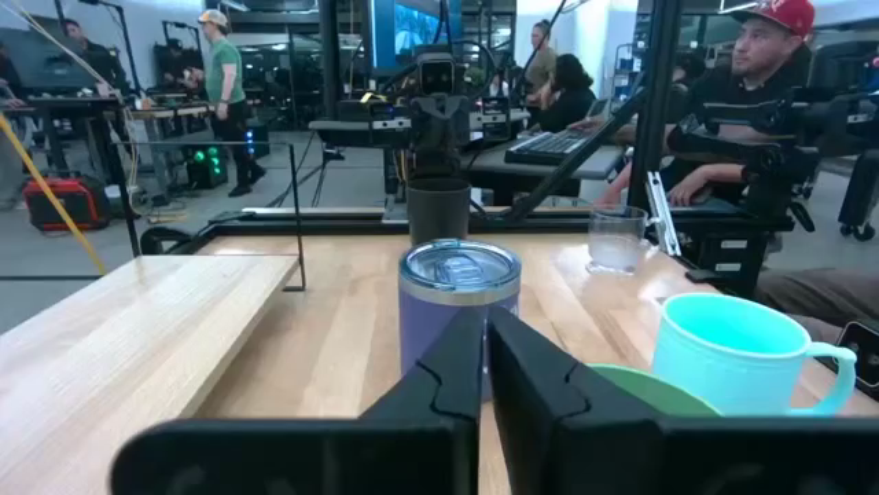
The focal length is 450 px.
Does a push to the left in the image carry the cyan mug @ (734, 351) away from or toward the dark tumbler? toward
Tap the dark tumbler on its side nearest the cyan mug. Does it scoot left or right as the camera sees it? left
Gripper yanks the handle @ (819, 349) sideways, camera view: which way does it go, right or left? left
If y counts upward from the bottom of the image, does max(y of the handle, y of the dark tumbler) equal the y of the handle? no
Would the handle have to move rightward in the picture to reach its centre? no
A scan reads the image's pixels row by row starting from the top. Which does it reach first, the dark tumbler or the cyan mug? the dark tumbler
